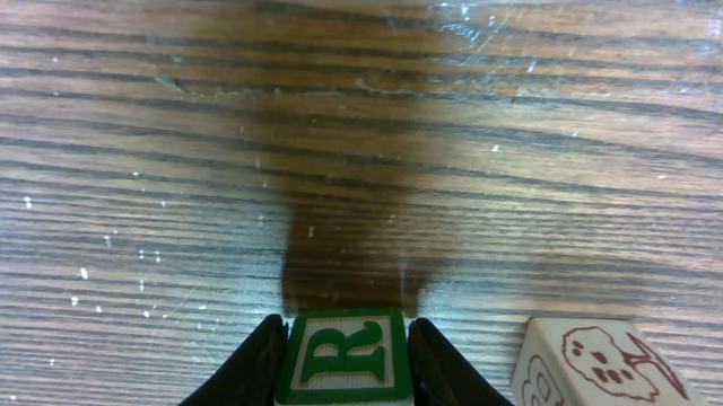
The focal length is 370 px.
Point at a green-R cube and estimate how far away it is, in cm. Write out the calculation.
Pixel: (345, 368)
Endpoints: (286, 360), (406, 356)
Size in the image = √((406 - 286)² + (360 - 356)²) = 120 px
True size ≈ 2.7 cm
Depth = focal length · true size / size in the image = 370 · 2.7 / 120 = 8.3 cm
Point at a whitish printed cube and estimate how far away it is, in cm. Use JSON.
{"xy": [591, 364], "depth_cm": 8.8}
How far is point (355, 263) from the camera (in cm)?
9.8
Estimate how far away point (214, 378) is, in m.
0.062
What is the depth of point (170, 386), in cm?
11.7
